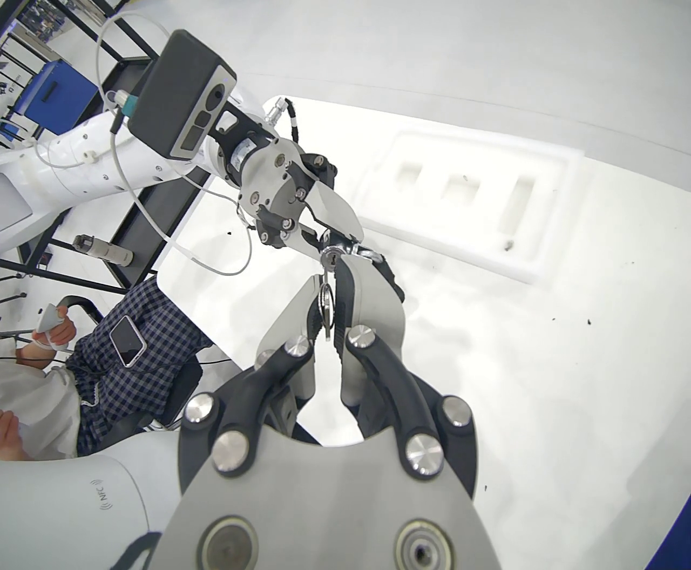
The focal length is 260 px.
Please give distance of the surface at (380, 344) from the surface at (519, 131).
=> My estimate is 133.3 centimetres.
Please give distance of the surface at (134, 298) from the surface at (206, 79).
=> My estimate is 76.6 centimetres.
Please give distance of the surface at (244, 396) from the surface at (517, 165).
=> My estimate is 48.1 centimetres.
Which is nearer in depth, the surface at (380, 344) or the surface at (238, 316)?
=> The surface at (380, 344) is the nearer one.
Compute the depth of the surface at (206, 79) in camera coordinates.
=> About 14.2 centimetres.
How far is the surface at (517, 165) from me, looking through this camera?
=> About 38.4 centimetres.
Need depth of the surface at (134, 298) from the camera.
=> About 70.0 centimetres from the camera.
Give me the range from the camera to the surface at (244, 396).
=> 7.0 centimetres, roughly.
